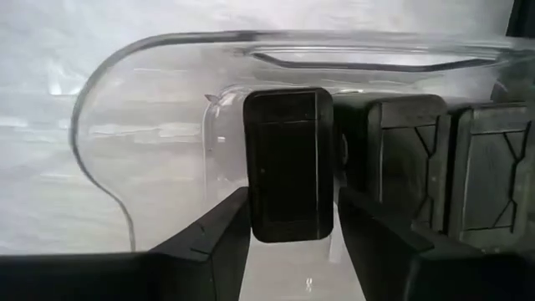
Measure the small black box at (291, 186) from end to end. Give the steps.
Actual span ≈ 5.6 cm
Edges: (287, 90), (294, 241)
Apparent span = √((294 − 287)² + (241 − 90)²) = 151 px
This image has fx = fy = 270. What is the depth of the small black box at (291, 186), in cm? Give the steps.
Depth = focal length × actual span / apparent span = 270 × 5.6 / 151 = 10.0 cm
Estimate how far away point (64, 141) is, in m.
0.179
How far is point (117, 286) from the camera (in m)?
0.035
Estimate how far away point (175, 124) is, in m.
0.177
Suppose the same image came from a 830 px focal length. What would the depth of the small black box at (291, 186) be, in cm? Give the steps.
Depth = focal length × actual span / apparent span = 830 × 5.6 / 151 = 30.8 cm
